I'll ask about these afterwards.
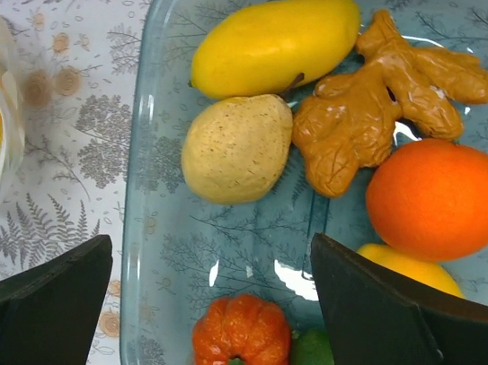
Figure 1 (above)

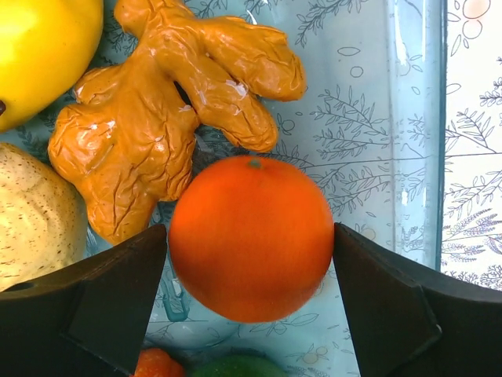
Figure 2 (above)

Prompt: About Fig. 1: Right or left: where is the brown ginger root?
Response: Right

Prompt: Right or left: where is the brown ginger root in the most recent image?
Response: Left

